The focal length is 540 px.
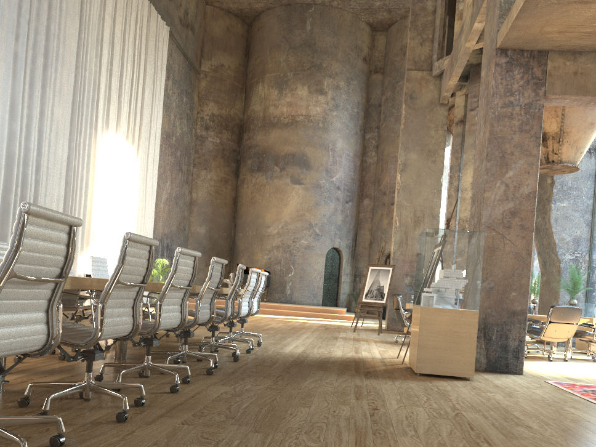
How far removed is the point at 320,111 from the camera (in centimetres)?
2097

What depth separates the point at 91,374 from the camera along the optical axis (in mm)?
3008

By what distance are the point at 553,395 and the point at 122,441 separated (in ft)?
13.2

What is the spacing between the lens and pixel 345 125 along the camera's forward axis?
21.4 metres

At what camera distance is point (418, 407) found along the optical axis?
3.79 metres

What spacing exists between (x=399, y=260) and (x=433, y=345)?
801cm

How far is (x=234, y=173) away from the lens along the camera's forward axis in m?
22.5

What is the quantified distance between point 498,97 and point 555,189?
7086 mm

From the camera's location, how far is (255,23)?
895 inches

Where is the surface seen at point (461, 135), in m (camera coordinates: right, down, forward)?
(4.30, -2.29, 14.63)

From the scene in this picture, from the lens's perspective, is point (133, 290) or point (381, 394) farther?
point (381, 394)

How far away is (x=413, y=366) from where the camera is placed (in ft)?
18.6

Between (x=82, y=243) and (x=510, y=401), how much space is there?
1073 centimetres

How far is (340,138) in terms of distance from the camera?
21200 mm

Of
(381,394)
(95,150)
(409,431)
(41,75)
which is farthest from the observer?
(95,150)

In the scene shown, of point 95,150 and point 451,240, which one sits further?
point 451,240

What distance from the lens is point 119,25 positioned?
1436cm

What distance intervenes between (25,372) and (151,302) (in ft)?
45.0

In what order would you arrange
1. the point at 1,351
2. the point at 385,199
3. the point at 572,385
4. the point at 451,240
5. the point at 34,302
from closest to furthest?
the point at 1,351 < the point at 34,302 < the point at 572,385 < the point at 385,199 < the point at 451,240

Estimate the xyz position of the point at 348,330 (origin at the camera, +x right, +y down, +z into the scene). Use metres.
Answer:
(1.15, 2.41, 12.00)

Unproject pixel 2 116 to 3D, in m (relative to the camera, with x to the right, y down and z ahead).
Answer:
(-5.17, -1.86, 9.83)

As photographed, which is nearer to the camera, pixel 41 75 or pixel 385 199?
pixel 41 75

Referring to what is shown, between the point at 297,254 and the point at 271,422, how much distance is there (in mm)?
17171
